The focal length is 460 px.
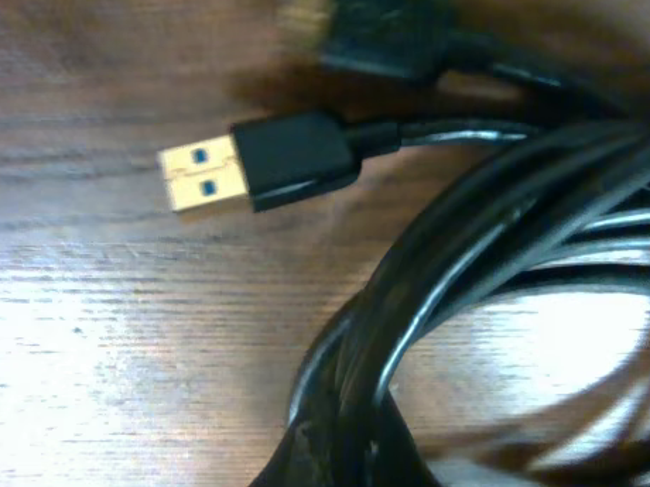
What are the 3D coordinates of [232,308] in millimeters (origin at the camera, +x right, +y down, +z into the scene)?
(-21, 15, 108)

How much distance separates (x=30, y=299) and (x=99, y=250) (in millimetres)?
23

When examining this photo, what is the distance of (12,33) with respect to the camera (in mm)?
84

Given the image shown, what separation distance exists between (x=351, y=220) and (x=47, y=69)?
6.3 cm

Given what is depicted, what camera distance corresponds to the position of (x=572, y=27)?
78mm

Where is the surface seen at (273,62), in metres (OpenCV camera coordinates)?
(-0.009, -0.033, 0.084)

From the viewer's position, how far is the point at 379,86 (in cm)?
8.5

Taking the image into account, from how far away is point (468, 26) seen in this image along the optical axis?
7.9cm

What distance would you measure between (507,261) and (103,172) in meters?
0.079

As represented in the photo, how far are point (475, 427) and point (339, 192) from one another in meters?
0.077

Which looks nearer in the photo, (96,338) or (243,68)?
(243,68)

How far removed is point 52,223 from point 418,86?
8.0 centimetres

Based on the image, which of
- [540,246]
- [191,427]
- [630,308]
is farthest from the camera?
[191,427]

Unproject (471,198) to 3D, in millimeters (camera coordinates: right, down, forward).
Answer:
(26, -8, 80)

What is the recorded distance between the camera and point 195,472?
13.3 centimetres

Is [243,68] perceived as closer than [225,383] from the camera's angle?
Yes

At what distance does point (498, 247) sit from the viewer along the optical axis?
77 mm

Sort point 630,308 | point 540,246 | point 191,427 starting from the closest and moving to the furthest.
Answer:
point 540,246, point 630,308, point 191,427

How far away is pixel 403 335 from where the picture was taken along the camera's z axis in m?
0.077

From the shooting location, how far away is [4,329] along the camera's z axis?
113 millimetres

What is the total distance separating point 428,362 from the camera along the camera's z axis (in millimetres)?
113

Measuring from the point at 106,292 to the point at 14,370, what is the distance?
0.118 ft

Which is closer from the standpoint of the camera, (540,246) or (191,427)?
(540,246)
